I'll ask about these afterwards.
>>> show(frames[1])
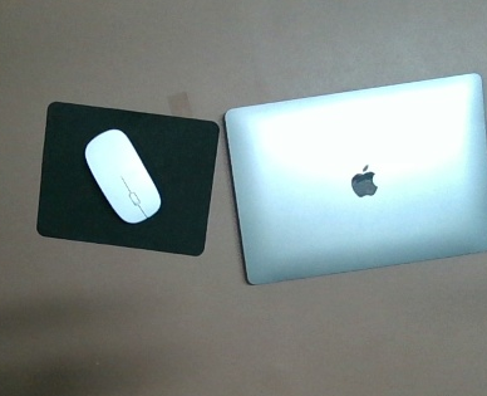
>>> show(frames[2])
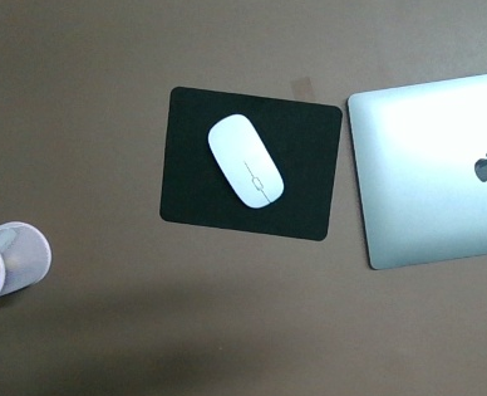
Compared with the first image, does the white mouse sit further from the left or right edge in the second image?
Left
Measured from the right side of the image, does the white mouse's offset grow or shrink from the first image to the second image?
Shrink
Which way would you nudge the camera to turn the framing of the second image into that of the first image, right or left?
Right
